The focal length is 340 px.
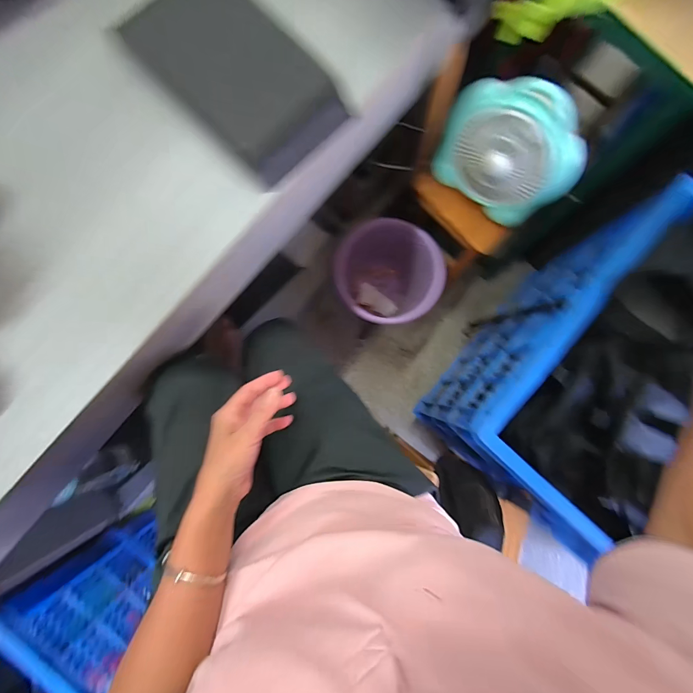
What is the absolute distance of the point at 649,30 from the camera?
18.97 inches

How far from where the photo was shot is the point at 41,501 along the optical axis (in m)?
0.46

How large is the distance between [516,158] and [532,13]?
198 millimetres

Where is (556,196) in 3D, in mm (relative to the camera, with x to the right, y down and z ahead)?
(402, -287, 652)

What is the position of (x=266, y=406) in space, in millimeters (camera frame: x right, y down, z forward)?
(-91, 69, 394)

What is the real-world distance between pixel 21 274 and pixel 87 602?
1.908 feet

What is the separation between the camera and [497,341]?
901 millimetres

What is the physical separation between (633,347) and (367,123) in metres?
0.54

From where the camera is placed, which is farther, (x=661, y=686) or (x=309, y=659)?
(x=309, y=659)

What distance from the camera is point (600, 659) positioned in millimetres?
187

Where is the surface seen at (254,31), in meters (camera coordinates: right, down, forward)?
(-0.113, -0.391, 0.429)

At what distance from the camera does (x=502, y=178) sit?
654mm

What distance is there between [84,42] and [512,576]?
2.320 feet

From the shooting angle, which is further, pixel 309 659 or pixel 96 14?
pixel 96 14

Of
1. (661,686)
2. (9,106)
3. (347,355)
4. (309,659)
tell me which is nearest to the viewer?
(661,686)

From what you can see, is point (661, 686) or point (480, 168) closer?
point (661, 686)

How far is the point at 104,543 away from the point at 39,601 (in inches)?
6.82

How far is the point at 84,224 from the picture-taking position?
0.41m

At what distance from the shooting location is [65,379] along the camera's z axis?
0.40 meters

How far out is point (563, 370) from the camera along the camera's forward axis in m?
0.57

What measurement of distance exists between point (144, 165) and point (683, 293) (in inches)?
30.23

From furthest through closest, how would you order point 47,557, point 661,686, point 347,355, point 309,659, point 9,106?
point 347,355 → point 47,557 → point 9,106 → point 309,659 → point 661,686

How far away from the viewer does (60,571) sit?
0.64 m
